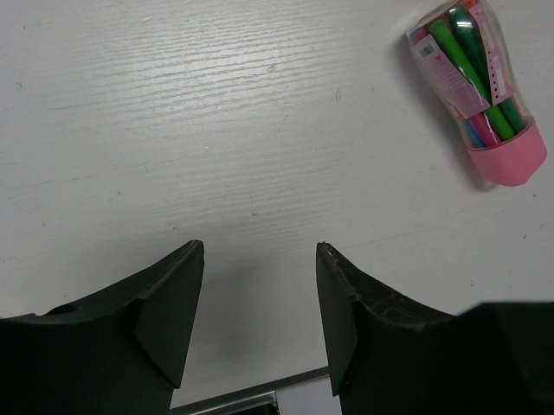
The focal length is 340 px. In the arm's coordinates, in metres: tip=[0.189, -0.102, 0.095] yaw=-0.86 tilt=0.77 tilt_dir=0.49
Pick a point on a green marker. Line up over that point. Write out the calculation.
Green marker: pixel (439, 29)
Spot straight below the gripper: (236, 217)
Gap right in the picture ≈ 0.115 m
Gap up in the picture ≈ 0.116 m
Picture right, in the arm's axes = (cos(yaw), sin(yaw)) = (cos(-0.86), sin(-0.86)) = (0.652, -0.758)
Picture up, in the arm's axes = (-sin(yaw), cos(yaw)) = (0.758, 0.652)
Move = gap right × picture right + gap up × picture up = 0.115 × (0.652, -0.758) + 0.116 × (0.758, 0.652) = (0.163, -0.012) m
Target = tip + move = (0.189, -0.102) + (0.163, -0.012) = (0.352, -0.114) m
Distance to move = √(0.163² + (-0.012)²) = 0.163 m
Lined up before moving (within 0.02 m)? 0.163 ≥ 0.02, so no
